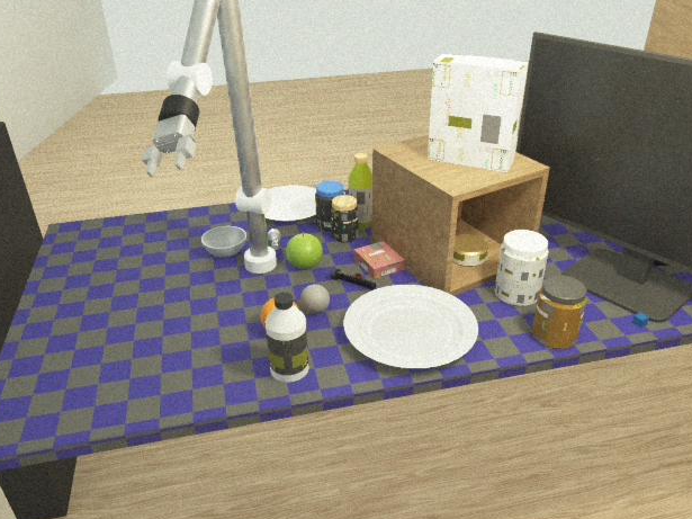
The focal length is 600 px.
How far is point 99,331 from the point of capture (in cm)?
113.6

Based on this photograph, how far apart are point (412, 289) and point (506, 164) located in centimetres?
30.2

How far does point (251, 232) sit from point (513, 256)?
528mm

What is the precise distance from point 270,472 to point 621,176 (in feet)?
4.397

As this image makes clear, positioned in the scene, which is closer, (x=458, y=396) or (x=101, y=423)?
(x=101, y=423)

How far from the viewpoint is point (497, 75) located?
108.2 centimetres

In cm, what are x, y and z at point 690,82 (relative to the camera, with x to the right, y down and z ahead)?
(57.5, -29.5, 100.7)

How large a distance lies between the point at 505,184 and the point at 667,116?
11.58 inches

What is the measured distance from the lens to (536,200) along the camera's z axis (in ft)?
4.001

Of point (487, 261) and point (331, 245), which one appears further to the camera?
point (331, 245)

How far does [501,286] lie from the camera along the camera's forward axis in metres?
1.179

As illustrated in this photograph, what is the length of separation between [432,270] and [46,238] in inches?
36.21

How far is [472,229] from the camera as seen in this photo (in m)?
1.414

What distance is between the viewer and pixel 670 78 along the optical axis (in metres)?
1.028

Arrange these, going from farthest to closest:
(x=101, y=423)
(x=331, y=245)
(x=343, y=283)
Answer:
(x=331, y=245)
(x=343, y=283)
(x=101, y=423)

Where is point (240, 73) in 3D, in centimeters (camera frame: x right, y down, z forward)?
(-18.7, -32.8, 106.5)

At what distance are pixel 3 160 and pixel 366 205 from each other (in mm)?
1021

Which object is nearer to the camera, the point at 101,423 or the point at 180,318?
the point at 101,423

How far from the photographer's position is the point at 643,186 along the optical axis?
3.717 feet

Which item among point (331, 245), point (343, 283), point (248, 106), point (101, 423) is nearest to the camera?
point (101, 423)

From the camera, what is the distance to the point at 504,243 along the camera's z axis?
1.146m

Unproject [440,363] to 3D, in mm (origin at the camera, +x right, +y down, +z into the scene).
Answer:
(159, 174, 1014)

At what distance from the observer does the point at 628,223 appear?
1.182 metres
